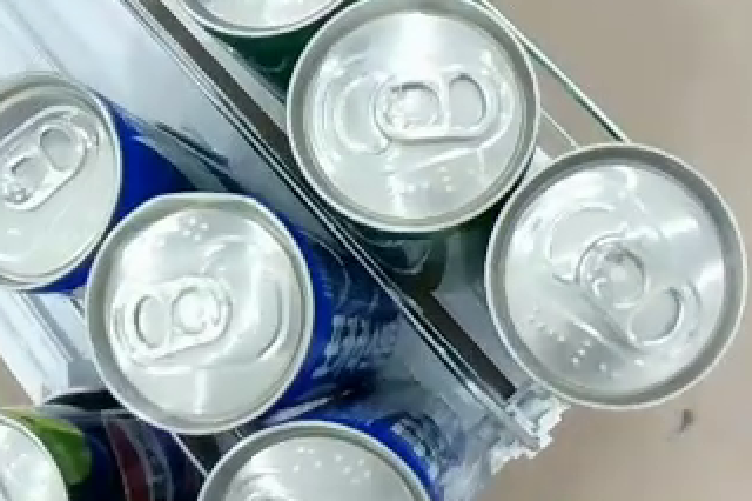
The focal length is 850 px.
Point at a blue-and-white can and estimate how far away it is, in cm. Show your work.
Location: (229, 316)
Edge pixels: (196, 194), (271, 409)
Size in pixels = √((271 - 196)² + (409 - 194)²) = 228 px
Real size ≈ 4.8 cm
Depth = focal length × real size / size in pixels = 850 × 4.8 / 228 = 17.9 cm
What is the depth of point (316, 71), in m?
0.173
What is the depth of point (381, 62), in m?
0.169
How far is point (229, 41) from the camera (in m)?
0.187
